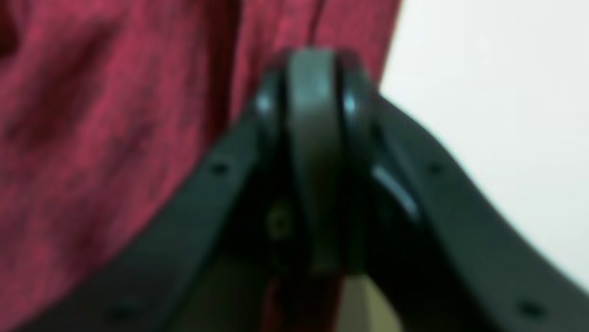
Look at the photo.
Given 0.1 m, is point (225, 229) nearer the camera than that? Yes
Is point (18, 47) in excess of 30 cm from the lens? No
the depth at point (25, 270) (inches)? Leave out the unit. 5.3
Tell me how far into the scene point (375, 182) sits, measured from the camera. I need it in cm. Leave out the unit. 8.9
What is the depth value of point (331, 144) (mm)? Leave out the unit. 90
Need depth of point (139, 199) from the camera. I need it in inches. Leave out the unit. 5.3
